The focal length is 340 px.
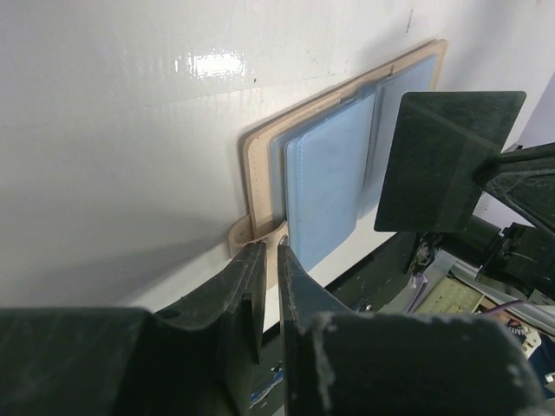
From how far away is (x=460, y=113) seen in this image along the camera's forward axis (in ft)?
0.515

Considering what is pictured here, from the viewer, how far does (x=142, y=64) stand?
0.094m

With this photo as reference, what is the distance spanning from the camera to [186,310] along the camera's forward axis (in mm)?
74

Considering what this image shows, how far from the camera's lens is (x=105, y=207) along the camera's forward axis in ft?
0.348

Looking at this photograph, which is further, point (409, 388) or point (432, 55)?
point (432, 55)

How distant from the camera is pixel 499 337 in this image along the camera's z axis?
0.106ft

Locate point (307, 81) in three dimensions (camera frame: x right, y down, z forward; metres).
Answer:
(0.011, -0.055, 0.143)

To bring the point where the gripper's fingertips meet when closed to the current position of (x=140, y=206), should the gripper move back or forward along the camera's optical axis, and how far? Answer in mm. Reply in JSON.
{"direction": "back", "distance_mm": 35}

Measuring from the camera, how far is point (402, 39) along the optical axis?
0.586ft

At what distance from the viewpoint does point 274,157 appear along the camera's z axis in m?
0.141

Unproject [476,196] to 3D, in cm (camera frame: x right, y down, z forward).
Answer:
(10.7, -0.8, 18.5)

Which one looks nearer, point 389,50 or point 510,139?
point 389,50

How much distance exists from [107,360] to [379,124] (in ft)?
0.598

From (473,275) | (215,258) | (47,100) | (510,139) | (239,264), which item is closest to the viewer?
(47,100)

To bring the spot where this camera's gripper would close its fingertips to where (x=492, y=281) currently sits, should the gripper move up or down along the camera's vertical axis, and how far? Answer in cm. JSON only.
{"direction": "down", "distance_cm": 6.9}

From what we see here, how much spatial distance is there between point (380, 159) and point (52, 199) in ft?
0.575

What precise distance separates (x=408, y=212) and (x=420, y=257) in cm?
27.6

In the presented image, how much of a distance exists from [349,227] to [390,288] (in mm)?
252

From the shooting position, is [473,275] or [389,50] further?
[473,275]

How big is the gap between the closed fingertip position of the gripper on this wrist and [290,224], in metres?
0.020

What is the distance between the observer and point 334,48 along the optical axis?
14.5cm

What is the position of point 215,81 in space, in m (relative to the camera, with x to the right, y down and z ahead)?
(-0.022, -0.043, 0.113)

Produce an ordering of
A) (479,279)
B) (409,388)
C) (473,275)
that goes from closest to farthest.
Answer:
1. (409,388)
2. (479,279)
3. (473,275)

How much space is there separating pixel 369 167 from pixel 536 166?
0.270 feet

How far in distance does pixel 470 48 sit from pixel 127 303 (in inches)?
10.97

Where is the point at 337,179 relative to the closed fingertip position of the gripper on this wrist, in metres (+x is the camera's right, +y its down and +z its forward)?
(0.034, -0.033, 0.028)

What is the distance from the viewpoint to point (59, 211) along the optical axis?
0.317 feet
